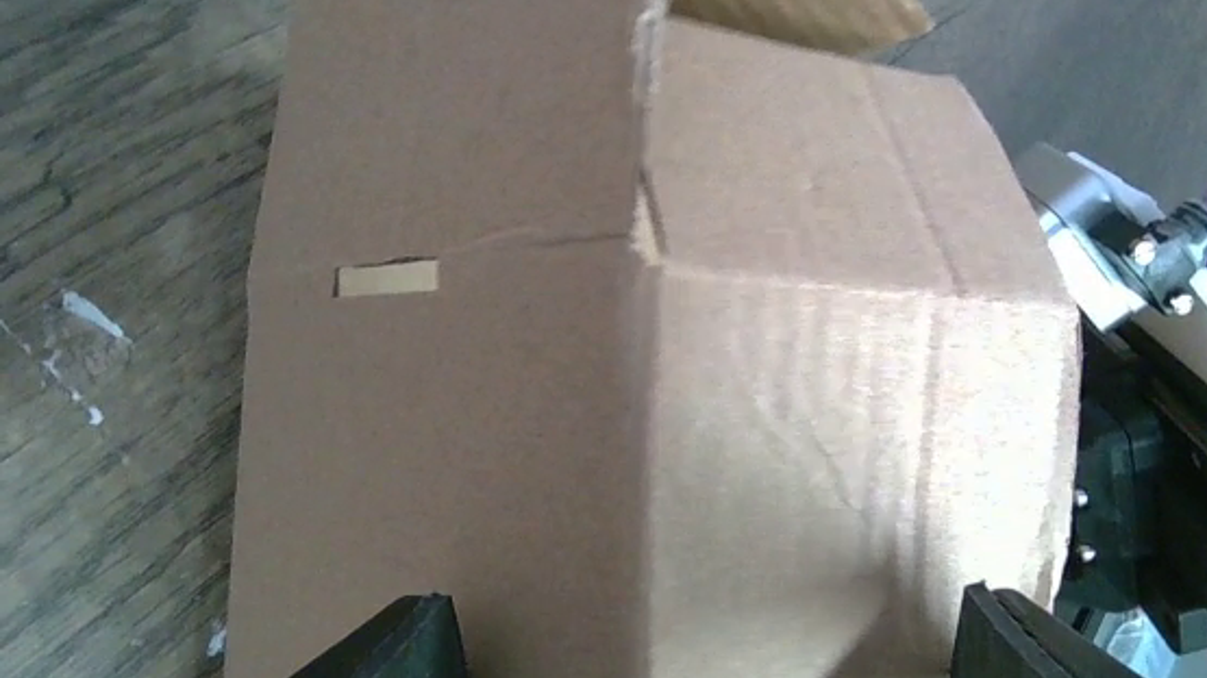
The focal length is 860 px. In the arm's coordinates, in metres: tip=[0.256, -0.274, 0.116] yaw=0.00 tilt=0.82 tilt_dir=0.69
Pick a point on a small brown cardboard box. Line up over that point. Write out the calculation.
Small brown cardboard box: at (664, 346)
Going straight down, the gripper lands at: (710, 643)
Gap right in the image ~ -0.013 m
Gap up in the image ~ 0.033 m
Image right, in the arm's axes = (cos(yaw), sin(yaw)) = (cos(0.00), sin(0.00)) = (1.000, 0.000)
Image up, in the arm's axes = (-sin(yaw), cos(yaw)) = (0.000, 1.000)
Move = gap right * image right + gap up * image up = -0.013 * (1.000, 0.000) + 0.033 * (0.000, 1.000) = (-0.013, 0.033) m
New position = tip + move = (0.256, -0.274) + (-0.013, 0.033) = (0.243, -0.241) m
Length of the move = sqrt((-0.013)**2 + 0.033**2) = 0.035 m
Lined up to begin with (within 0.02 m)? 0.035 >= 0.02, so no
